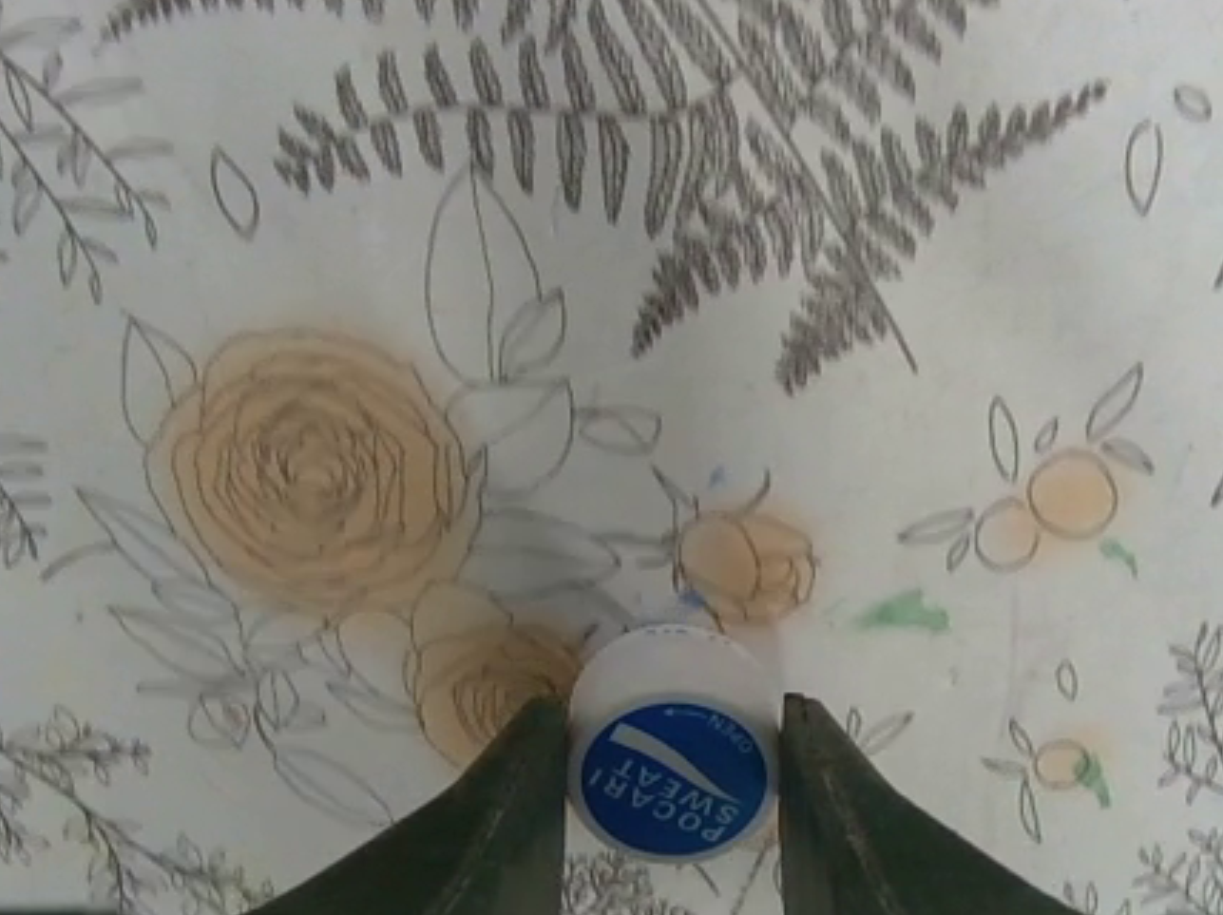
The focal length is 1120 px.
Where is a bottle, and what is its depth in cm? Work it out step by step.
Pixel: (677, 711)
Endpoints: (669, 860), (678, 626)
Size in pixels = √((678 − 669)² + (860 − 626)²) = 234 px
Real size ≈ 3.0 cm
Distance = focal length × real size ÷ size in pixels = 1120 × 3.0 ÷ 234 = 14.4 cm
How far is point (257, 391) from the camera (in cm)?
13.9
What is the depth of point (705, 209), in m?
0.131
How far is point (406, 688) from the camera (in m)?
0.158
